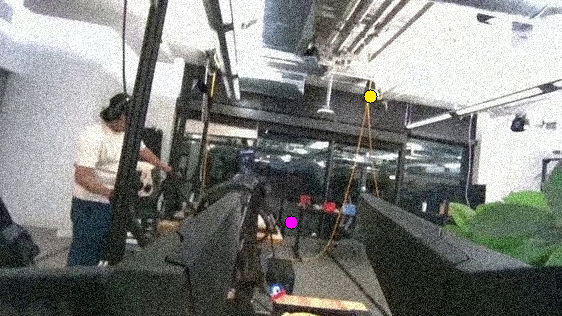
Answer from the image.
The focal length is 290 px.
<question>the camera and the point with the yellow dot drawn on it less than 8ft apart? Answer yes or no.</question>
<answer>No.</answer>
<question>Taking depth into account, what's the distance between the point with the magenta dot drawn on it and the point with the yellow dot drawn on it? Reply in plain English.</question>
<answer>Looks like 8.4ft.</answer>
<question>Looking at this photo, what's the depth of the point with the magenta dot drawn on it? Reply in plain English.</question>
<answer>It's roughly 15.6ft from the lens.</answer>
